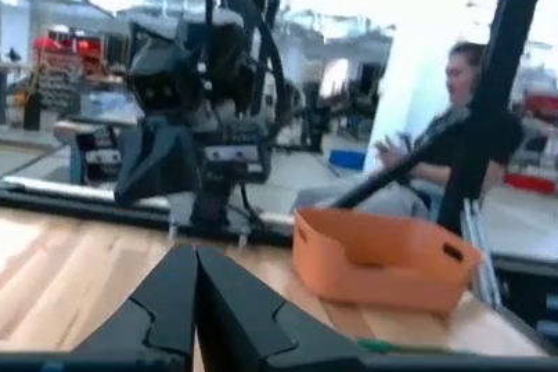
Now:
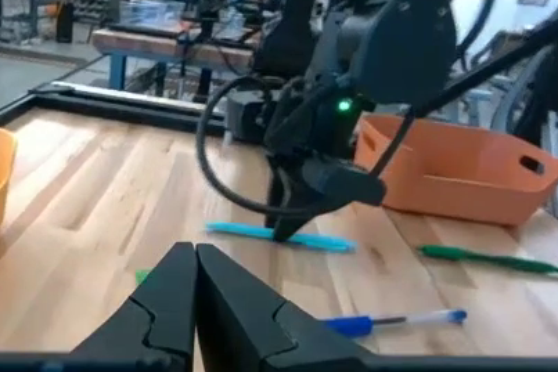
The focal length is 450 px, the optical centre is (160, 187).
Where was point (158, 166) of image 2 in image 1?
[99, 265]
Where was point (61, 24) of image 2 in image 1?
[29, 112]
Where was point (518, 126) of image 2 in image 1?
[441, 214]
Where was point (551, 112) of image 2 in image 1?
[466, 200]
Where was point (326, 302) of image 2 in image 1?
out of view
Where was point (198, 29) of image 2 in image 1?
hidden
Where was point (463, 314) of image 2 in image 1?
out of view
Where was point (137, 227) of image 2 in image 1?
[70, 333]
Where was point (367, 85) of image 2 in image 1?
moved
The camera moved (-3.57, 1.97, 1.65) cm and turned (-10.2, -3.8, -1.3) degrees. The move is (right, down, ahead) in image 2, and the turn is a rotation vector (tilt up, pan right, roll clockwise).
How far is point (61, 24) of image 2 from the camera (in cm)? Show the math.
Same point in image 1: (29, 112)
Lens distortion: small
Corrected for the turn = (29, 112) rotated by (10.2, 3.8, 1.3) degrees = (58, 26)
Shift in x = 58 - 61 = -3 px, too small to triangulate
Depth ≈ 517.9 cm
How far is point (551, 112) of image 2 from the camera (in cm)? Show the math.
Same point in image 1: (466, 200)
Lens distortion: too large to triangulate
Depth ≈ 58.3 cm
